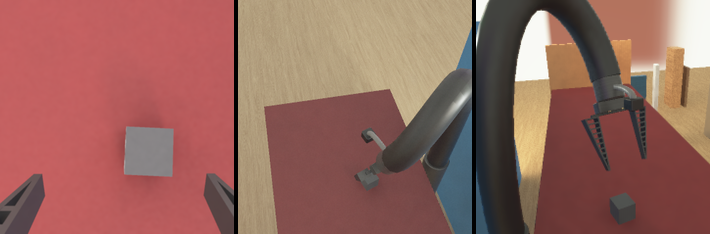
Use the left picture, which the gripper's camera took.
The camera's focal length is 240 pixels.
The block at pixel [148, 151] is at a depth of 220 millimetres.
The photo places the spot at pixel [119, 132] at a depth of 267 millimetres.
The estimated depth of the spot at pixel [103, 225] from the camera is 257 millimetres.
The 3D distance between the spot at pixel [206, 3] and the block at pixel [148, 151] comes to 199 millimetres.
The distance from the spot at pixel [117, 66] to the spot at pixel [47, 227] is 194 millimetres.
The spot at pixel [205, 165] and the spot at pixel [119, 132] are 104 millimetres apart.
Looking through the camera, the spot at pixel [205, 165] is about 261 millimetres away.
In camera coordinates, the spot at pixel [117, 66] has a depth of 276 millimetres.
